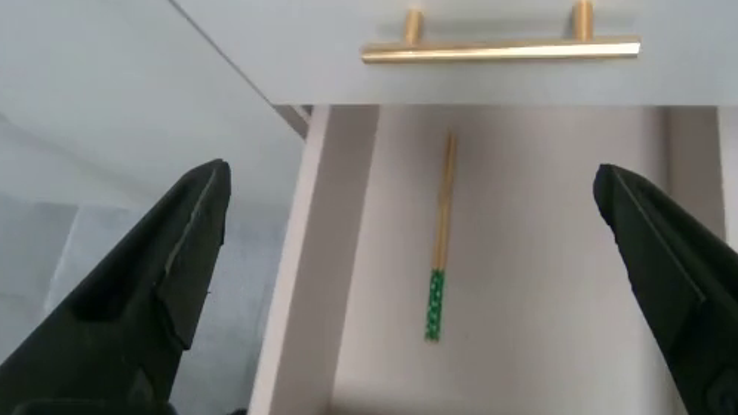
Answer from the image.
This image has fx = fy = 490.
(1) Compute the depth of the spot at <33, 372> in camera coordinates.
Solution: 7.2 centimeters
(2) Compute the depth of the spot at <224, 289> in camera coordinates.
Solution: 101.9 centimeters
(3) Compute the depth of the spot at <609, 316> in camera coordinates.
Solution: 46.6 centimeters
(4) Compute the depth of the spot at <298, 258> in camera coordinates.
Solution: 42.7 centimeters
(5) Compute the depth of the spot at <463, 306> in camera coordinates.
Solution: 51.3 centimeters
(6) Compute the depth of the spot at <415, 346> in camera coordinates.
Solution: 51.5 centimeters
